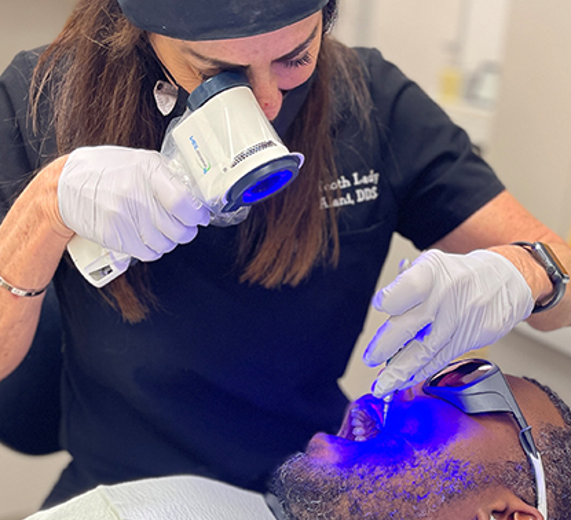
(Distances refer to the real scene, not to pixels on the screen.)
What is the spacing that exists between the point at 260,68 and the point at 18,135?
35 cm

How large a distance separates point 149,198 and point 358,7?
18.3 inches

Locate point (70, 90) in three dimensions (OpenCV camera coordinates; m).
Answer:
(-0.26, -0.20, 0.97)

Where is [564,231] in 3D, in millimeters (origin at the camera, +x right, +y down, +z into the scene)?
(782, -79, 2250)

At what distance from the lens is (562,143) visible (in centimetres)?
229

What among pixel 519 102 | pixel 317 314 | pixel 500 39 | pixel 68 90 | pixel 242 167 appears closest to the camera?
pixel 242 167

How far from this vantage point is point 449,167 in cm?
116

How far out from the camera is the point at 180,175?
2.76 feet

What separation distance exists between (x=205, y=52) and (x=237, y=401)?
0.53m

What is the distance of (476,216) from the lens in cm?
115

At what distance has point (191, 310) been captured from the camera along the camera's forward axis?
110 centimetres

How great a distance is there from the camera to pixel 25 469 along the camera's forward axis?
2171 mm

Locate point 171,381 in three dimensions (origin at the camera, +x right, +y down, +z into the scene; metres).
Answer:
(-0.15, 0.16, 1.12)

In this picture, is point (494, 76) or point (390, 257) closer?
point (390, 257)

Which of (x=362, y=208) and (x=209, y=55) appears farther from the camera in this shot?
(x=362, y=208)

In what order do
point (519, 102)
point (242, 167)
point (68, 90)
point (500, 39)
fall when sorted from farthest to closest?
1. point (500, 39)
2. point (519, 102)
3. point (68, 90)
4. point (242, 167)

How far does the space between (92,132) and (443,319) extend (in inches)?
18.4

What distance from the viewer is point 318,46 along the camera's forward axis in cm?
90

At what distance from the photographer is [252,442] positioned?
117 cm

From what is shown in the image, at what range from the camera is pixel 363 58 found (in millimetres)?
1161

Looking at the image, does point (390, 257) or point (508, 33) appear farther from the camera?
point (508, 33)

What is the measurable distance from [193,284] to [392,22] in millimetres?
497

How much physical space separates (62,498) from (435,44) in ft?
3.34
